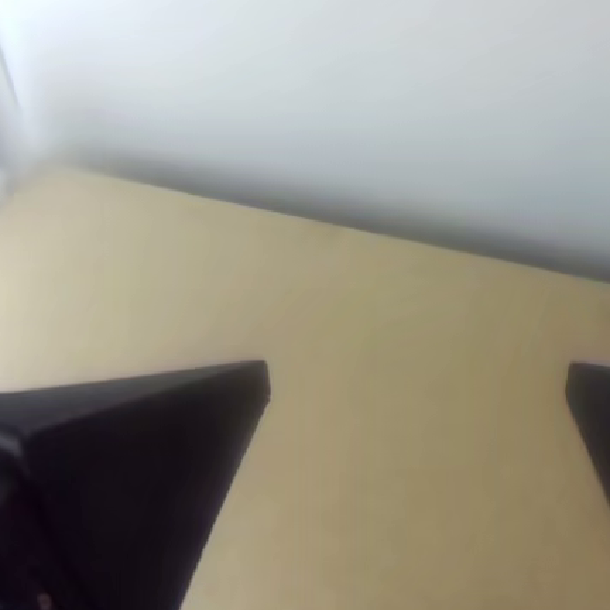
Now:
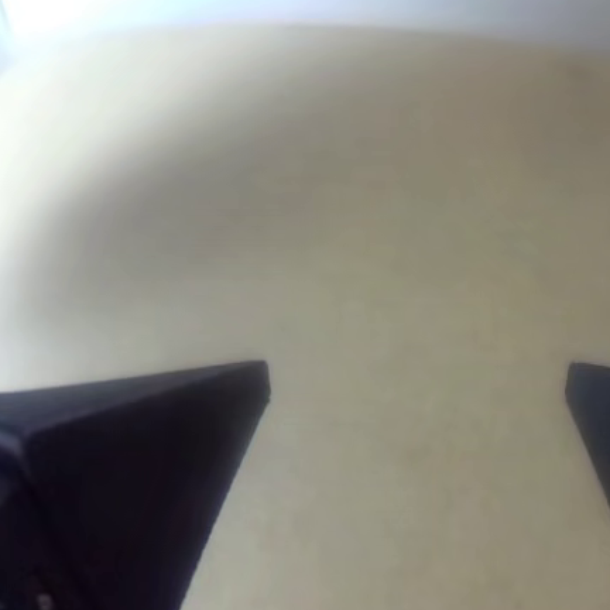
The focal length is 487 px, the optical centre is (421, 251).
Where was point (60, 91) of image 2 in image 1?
[74, 262]
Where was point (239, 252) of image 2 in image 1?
[290, 565]
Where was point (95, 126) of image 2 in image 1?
[117, 343]
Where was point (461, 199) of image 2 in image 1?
[495, 522]
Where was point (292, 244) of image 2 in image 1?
[340, 564]
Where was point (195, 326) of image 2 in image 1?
out of view
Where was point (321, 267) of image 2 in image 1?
[368, 591]
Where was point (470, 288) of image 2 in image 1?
out of view
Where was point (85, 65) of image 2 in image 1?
[98, 227]
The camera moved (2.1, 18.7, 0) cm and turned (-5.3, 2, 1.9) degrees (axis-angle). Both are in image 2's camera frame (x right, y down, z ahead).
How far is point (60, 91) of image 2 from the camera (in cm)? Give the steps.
In image 1: (74, 262)
Lens distortion: too large to triangulate
Depth ≈ 46.3 cm
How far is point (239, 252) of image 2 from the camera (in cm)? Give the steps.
In image 1: (290, 565)
Lens distortion: too large to triangulate
Depth ≈ 28.2 cm
